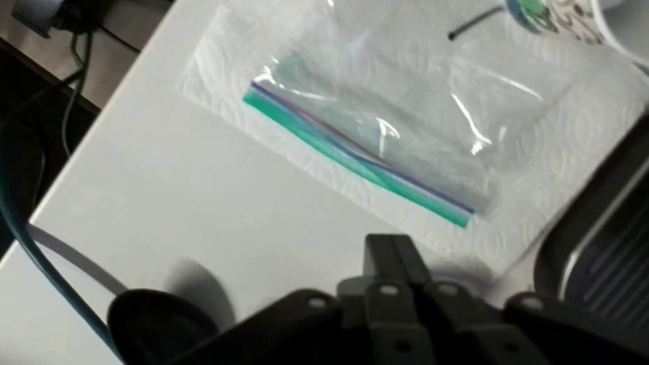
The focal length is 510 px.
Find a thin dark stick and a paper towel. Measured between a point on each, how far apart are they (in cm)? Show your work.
Thin dark stick: at (483, 15), depth ≈ 33.3 cm
Paper towel: at (273, 8), depth ≈ 31.9 cm
Gap across the image ≈ 13.7 cm
Depth gap = 33.3 − 31.9 = 1.4 cm
Distance = √(gap across the image² + depth gap²) = √(13.7² + 1.4²) = 13.8 cm
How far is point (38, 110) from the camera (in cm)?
118.5
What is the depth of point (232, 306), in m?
0.39
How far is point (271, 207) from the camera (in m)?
0.37
